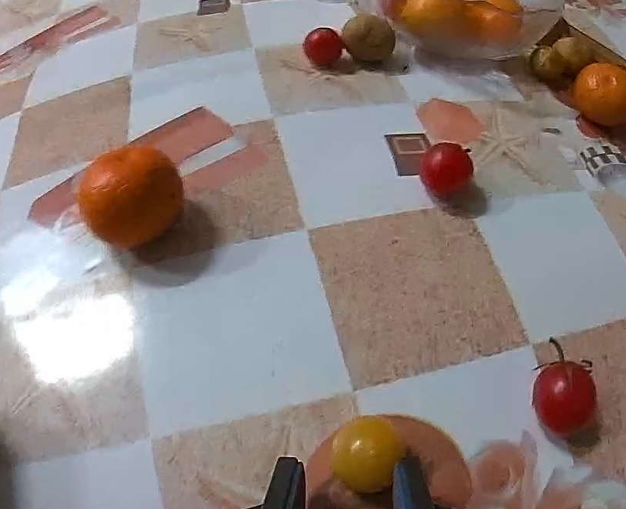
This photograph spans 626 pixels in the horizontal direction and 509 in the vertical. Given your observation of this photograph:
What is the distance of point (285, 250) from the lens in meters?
0.173

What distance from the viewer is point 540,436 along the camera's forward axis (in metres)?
0.136

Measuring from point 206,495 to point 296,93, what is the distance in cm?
17.8

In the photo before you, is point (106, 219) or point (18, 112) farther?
point (18, 112)

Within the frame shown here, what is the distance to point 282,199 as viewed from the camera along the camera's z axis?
7.32 inches

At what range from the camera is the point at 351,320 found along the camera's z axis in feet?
0.518

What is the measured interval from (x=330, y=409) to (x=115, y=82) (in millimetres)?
204

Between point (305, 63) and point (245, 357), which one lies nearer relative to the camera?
point (245, 357)

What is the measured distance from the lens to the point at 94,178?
0.505ft

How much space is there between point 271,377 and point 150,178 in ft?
0.259

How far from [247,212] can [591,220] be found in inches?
5.81

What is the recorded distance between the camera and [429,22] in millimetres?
221

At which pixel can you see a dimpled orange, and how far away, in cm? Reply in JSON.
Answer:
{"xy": [129, 193], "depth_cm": 15.3}

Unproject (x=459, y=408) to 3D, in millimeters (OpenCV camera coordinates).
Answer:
(47, 48, 142)

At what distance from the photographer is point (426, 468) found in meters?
0.131

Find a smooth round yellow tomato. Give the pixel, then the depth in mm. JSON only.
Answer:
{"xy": [366, 453], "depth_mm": 121}

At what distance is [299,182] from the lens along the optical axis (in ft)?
0.626

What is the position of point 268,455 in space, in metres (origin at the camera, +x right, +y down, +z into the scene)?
(-0.014, 0.059, 0.133)

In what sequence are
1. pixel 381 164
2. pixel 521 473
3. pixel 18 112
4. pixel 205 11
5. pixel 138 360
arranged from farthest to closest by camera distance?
pixel 205 11
pixel 18 112
pixel 381 164
pixel 138 360
pixel 521 473
